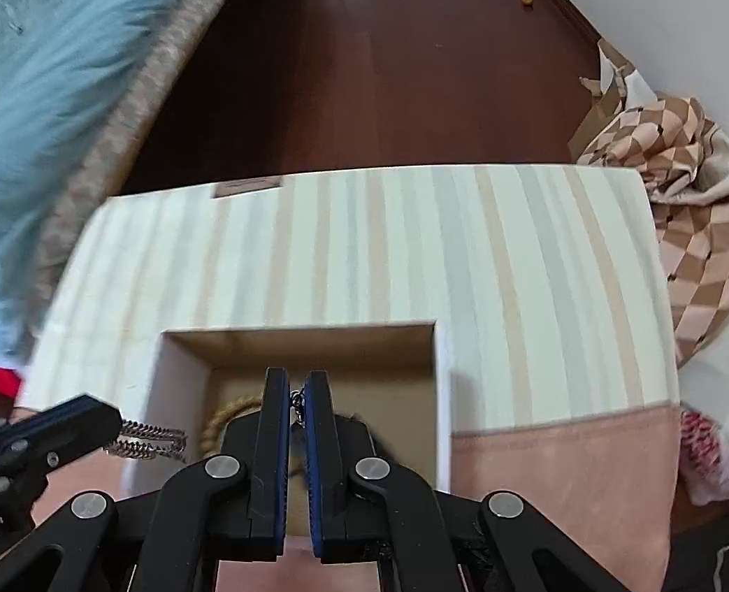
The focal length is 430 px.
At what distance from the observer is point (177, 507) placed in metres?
0.064

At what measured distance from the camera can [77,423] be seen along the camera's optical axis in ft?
0.440

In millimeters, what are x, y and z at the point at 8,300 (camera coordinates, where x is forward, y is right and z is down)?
(359, -393, 11)

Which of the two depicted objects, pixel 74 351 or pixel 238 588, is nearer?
pixel 238 588

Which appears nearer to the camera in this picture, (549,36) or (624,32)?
(624,32)

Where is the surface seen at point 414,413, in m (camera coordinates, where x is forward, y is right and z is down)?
(0.275, 0.034, 0.077)

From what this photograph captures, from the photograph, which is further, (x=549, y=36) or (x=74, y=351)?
(x=549, y=36)

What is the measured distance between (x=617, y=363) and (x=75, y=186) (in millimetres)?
650

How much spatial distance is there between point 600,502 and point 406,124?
3.315 ft

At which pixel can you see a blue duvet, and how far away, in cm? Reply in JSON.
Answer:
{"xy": [19, 91], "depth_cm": 41.5}

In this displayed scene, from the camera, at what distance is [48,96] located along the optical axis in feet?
1.382

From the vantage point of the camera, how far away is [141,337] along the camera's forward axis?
1.123 feet

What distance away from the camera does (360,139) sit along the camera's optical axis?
105.4cm

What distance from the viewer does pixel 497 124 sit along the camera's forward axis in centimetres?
100.4

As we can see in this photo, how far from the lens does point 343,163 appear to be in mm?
1026

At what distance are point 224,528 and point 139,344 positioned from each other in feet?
1.056

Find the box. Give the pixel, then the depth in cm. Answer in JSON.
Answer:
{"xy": [180, 363], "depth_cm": 27.2}

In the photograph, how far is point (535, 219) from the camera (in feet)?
1.084

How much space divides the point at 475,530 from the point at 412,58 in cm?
137.8
